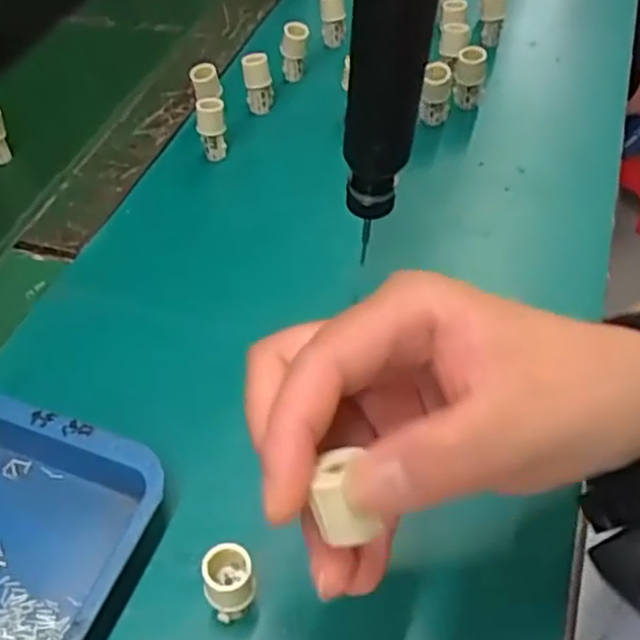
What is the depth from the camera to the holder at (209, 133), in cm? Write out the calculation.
Edge pixels: (208, 97), (214, 162)
Physical span across the line of sight: about 4.5 cm
Apparent span = sqrt((214 - 208)^2 + (162 - 97)^2) = 65 px
Focal length: about 720 px
Depth = focal length * physical span / apparent span = 720 * 4.5 / 65 = 49.8 cm
